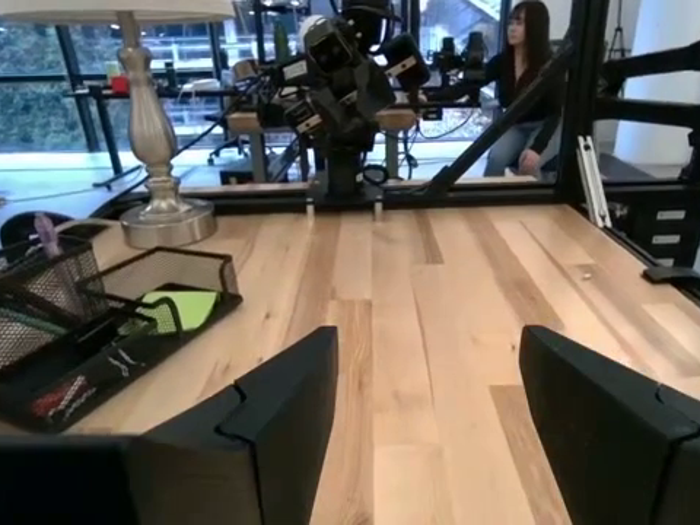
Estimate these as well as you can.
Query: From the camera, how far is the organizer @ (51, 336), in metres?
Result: 0.406m
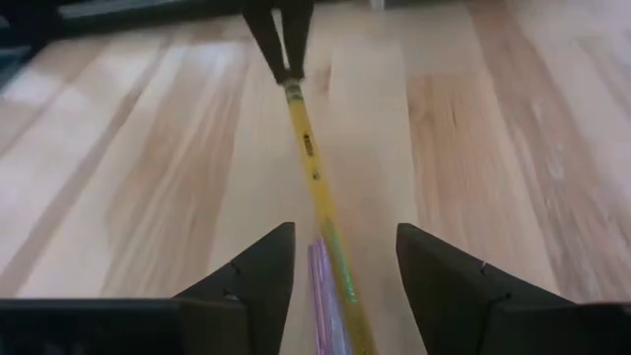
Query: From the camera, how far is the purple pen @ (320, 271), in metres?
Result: 0.125m
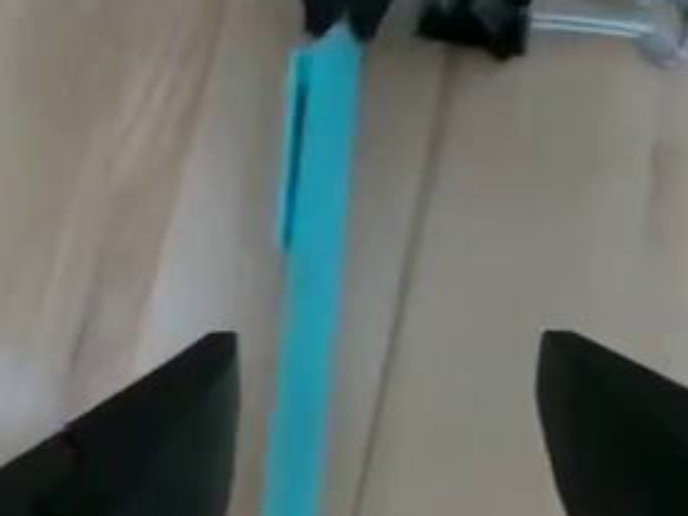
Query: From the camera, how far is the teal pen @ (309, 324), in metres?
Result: 0.145m
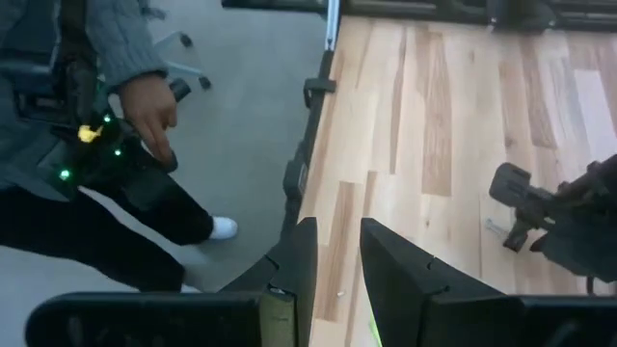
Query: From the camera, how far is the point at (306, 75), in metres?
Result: 1.748m
